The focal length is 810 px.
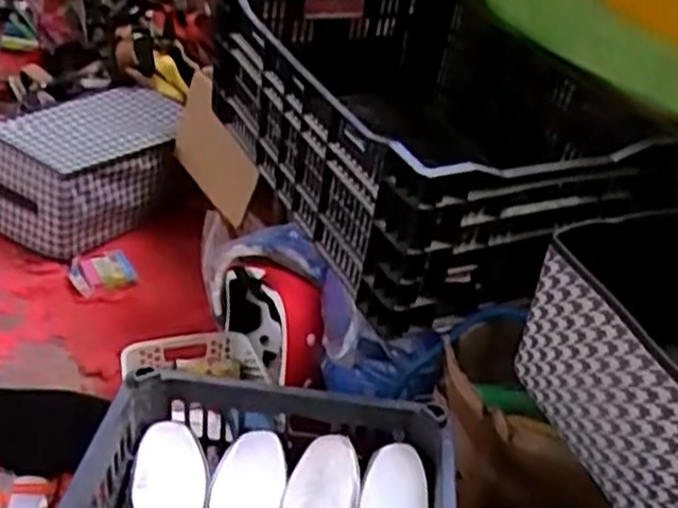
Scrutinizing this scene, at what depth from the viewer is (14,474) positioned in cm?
102.8

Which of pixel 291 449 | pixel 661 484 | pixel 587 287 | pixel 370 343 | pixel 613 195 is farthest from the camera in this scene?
pixel 370 343

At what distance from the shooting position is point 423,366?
1012 millimetres

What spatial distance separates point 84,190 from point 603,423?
1100 millimetres

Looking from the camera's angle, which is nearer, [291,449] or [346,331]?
[291,449]

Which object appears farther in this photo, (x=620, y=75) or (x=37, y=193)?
(x=37, y=193)

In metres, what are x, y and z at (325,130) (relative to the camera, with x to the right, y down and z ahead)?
(-0.017, -0.156, 1.029)

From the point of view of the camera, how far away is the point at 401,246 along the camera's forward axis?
0.856m

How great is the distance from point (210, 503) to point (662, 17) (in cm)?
84.1

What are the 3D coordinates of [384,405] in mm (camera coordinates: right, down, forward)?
(49, 162, 866)

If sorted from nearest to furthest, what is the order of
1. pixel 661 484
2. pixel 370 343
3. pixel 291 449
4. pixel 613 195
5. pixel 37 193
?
pixel 661 484
pixel 291 449
pixel 613 195
pixel 370 343
pixel 37 193

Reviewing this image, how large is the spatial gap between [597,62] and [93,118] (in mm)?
995

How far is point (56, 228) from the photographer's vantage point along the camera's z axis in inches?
63.56

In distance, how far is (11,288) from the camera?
153.5 cm

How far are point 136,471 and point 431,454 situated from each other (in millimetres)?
301

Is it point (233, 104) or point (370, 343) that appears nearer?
point (370, 343)

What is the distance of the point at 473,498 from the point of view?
35.80 inches

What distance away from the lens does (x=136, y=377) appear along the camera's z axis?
2.743 ft

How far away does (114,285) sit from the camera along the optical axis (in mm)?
1497

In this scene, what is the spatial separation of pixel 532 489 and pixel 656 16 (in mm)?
659

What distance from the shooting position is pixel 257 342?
1.301 m

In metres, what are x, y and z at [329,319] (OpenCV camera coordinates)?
(-0.013, 0.087, 1.079)

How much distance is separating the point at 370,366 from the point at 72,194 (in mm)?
747
